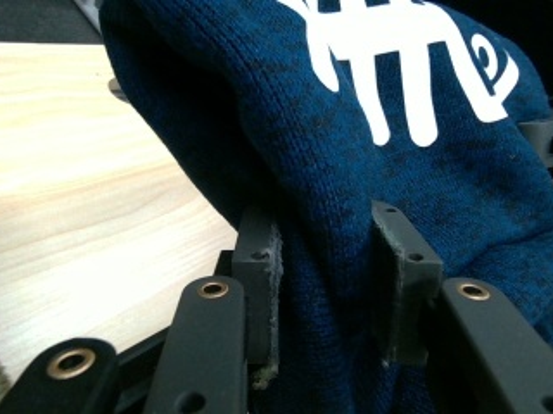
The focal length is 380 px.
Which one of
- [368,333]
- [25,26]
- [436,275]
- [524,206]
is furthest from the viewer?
[25,26]

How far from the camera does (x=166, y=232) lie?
0.343 meters

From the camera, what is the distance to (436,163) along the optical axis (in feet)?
0.483

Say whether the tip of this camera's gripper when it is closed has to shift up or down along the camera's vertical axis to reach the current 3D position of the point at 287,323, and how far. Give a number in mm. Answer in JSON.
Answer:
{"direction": "down", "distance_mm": 21}

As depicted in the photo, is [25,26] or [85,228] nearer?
[85,228]

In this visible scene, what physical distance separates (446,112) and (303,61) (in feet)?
0.286

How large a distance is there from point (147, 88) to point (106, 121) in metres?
0.334

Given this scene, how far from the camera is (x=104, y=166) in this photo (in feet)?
1.166

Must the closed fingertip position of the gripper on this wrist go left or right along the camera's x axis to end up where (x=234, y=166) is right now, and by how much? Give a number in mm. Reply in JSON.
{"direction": "left", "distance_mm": 24}

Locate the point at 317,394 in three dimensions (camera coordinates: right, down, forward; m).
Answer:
(0.009, 0.043, 0.086)

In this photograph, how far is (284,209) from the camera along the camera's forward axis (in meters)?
0.096

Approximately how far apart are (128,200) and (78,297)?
0.101 m

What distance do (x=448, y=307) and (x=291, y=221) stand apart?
4.2 centimetres

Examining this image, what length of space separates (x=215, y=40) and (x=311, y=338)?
6.8 centimetres

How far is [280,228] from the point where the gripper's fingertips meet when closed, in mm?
22

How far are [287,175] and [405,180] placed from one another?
0.230ft

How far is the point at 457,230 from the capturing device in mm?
142

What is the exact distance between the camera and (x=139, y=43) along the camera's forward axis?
9.2 cm

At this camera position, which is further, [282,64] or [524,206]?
[524,206]

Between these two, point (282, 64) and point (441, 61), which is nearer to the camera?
point (282, 64)

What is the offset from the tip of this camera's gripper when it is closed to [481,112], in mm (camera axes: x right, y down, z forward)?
(68, -45, 33)

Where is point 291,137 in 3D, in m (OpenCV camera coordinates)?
(0.003, -0.015, 0.080)

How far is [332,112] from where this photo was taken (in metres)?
0.087

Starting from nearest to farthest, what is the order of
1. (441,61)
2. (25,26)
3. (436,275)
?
(436,275), (441,61), (25,26)

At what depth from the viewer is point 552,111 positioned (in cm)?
22.9

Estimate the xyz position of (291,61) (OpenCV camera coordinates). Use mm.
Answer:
(3, -33, 83)

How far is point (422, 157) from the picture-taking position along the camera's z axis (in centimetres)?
14.4
